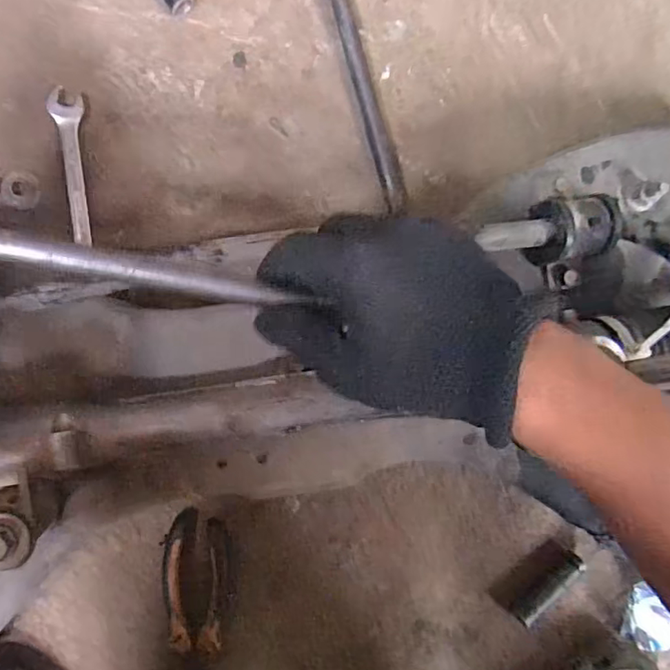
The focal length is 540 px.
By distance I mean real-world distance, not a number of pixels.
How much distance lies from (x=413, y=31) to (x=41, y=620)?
59.4 centimetres

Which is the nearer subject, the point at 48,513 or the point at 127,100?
the point at 48,513

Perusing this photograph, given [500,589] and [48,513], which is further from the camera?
[500,589]

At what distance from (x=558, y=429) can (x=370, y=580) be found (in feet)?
1.049

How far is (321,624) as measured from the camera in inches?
18.44

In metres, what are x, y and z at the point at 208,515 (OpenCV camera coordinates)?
(-0.111, 0.157, 0.440)

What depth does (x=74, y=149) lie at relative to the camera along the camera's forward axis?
16.75 inches

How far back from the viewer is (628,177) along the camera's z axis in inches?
17.77

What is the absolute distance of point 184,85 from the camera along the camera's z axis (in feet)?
1.485

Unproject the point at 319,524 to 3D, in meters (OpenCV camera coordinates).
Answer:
(-0.017, 0.171, 0.472)

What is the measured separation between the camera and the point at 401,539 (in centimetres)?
49.1

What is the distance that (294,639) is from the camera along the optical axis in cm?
46.1

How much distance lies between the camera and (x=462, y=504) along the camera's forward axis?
1.649 feet

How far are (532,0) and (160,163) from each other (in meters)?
0.354

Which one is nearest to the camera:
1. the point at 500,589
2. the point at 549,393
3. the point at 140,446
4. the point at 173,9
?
the point at 549,393

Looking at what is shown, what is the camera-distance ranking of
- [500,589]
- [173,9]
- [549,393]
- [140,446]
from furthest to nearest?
[500,589]
[173,9]
[140,446]
[549,393]

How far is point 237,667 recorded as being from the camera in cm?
43.7

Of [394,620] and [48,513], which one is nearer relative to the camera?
[48,513]

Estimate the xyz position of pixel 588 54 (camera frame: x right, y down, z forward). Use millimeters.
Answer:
(214, -241, 539)

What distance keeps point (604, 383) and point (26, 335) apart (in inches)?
13.41

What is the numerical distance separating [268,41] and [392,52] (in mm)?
107

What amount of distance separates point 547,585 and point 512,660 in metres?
0.076

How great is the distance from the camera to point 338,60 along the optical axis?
479mm
